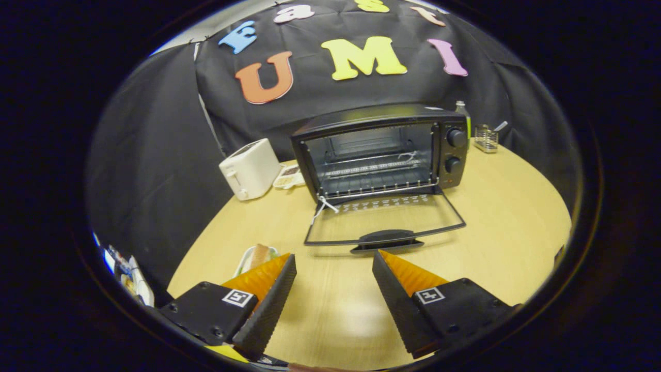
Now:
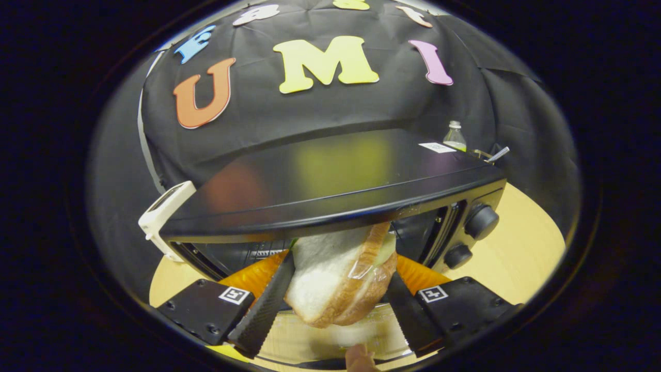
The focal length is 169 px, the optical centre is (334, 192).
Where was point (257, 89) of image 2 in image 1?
[313, 76]
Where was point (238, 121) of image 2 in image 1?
[301, 98]
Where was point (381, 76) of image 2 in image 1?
[408, 68]
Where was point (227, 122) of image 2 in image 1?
[291, 99]
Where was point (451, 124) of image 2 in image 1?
[457, 102]
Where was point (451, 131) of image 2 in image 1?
[458, 107]
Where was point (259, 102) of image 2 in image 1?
[317, 85]
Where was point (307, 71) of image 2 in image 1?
[352, 64]
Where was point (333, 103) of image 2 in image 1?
[374, 88]
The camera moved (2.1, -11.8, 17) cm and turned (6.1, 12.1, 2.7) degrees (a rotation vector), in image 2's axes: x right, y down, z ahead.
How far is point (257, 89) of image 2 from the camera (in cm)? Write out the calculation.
Match in image 1: (313, 76)
Lens distortion: too large to triangulate
Estimated depth ≈ 40.3 cm
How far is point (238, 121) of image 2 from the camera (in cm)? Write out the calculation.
Match in image 1: (301, 98)
Lens distortion: too large to triangulate
Estimated depth ≈ 43.5 cm
